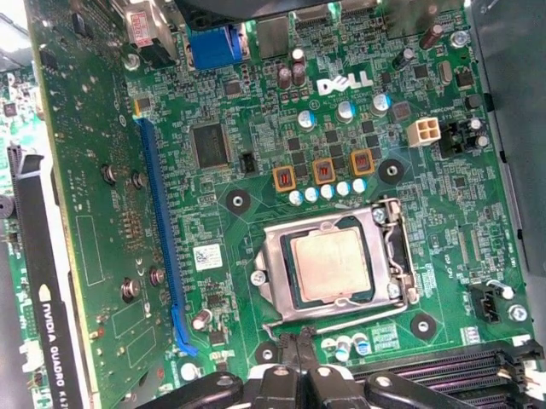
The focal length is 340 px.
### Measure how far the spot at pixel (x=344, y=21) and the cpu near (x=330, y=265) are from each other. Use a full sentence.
In the real scene, the spot at pixel (x=344, y=21) and the cpu near (x=330, y=265) are separated by 4.6 in, point to point.

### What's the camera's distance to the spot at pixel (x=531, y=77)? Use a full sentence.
The spot at pixel (x=531, y=77) appears at a camera distance of 5.6 in.

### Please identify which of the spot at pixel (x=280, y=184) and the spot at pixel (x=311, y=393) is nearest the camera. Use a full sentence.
Of the spot at pixel (x=280, y=184) and the spot at pixel (x=311, y=393), the shallower in depth is the spot at pixel (x=311, y=393).

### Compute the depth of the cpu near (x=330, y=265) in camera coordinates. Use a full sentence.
The distance between the lens and the cpu near (x=330, y=265) is 6.1 in.

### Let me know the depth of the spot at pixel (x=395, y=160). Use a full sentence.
The scene depth at the spot at pixel (x=395, y=160) is 6.3 in.

